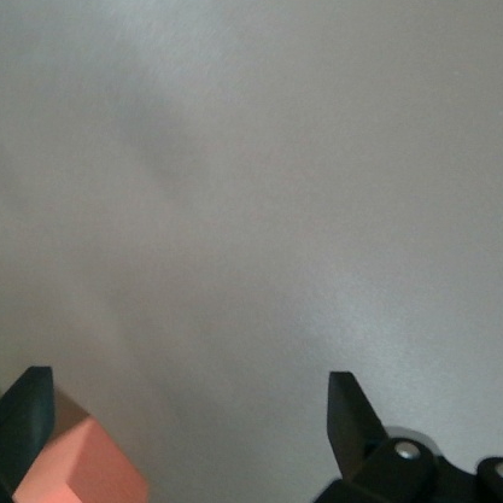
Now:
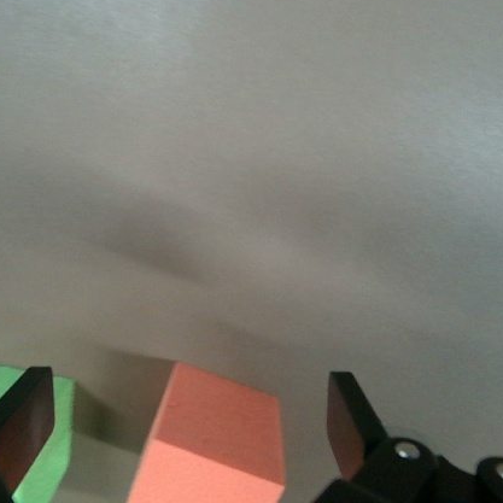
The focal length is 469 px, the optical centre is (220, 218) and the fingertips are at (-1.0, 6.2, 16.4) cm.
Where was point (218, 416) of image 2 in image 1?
[109, 483]
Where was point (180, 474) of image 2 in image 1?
out of view
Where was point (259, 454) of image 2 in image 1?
out of view
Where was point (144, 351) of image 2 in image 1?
[69, 391]
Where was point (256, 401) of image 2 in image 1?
[134, 480]
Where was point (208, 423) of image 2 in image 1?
[101, 487]
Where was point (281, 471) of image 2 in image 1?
out of view
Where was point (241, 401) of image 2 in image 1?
[125, 475]
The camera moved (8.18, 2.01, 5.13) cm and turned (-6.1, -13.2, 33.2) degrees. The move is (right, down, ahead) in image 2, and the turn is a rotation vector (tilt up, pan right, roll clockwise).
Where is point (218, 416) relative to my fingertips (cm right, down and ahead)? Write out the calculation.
Match in image 1: (109, 483)
Lens distortion: small
Corrected for the turn = (109, 483) rotated by (6.1, 13.2, -33.2) degrees = (357, 411)
Disparity in x = 357 - 218 = 139 px
Pixels from centre = 357 - 220 = 137 px
Depth = (focal length · move right - pixels from centre · move ahead) / disparity = (469 · 8.18 - 137 · 5.13) / 139 = (3836.42 - 702.81) / 139 = 3133.61 / 139 = 22.5 cm
Right of the camera = (x - centre x) · depth / focal length = (218 - 220) · 22.5 / 469 = -0.1 cm
Down from the camera = (y - centre y) · depth / focal length = (416 - 218) · 22.5 / 469 = 9.5 cm
Offset = (right, down, depth) - fingertips = (-0.1, 9.5, 22.5) - (-1.0, 6.2, 16.4) = (0.9, 3.3, 6.1) cm
Would closing now pinch that exact spot? no
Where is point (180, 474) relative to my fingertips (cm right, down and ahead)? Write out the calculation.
Match in image 1: out of view, so can't triangulate
Depth by eye ≈ 20.0 cm
Right of the camera = (x - centre x) · depth / focal length = (180 - 220) · 20.0 / 469 = -1.7 cm
Down from the camera = (y - centre y) · depth / focal length = (474 - 218) · 20.0 / 469 = 10.9 cm
Offset = (right, down, depth) - fingertips = (-1.7, 10.9, 20.0) - (-1.0, 6.2, 16.4) = (-0.7, 4.7, 3.6) cm
Would closing now pinch that exact spot? no
